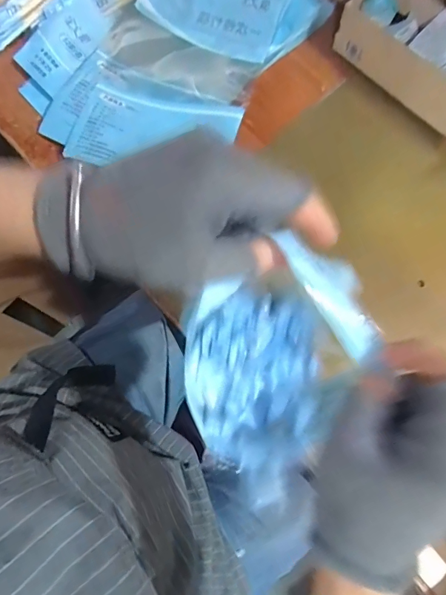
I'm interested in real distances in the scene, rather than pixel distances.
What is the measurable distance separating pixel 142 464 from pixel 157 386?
0.12m

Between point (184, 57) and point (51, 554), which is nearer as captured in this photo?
point (51, 554)

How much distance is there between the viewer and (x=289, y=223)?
0.670 feet

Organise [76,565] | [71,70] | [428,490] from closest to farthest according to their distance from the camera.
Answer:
[428,490], [76,565], [71,70]

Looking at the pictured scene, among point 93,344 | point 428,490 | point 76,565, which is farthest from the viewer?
point 93,344

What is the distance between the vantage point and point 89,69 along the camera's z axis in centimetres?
55.5

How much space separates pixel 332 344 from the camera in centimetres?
23.1

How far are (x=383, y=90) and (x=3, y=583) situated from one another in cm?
66.2

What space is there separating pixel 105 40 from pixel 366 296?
53.3cm

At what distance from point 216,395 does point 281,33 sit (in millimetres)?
536

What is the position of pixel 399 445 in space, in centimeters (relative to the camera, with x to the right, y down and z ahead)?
(8.1, 6.9, 18.3)

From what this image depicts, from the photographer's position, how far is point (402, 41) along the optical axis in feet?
1.80

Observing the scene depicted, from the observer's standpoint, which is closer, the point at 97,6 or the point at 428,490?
the point at 428,490

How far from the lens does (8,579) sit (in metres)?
0.17

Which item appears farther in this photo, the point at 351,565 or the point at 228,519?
the point at 228,519

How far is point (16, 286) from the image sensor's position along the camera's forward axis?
71.6cm

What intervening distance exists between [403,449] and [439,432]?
1.7 centimetres

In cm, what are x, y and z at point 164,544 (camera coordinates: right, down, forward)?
(-5.3, 22.6, 34.7)

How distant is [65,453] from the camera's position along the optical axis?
349mm

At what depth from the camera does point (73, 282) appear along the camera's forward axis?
0.80 meters

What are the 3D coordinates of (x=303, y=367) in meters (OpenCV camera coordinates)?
(0.047, 0.042, 0.235)

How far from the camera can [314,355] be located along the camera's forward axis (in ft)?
0.77

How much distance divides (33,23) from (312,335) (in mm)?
593
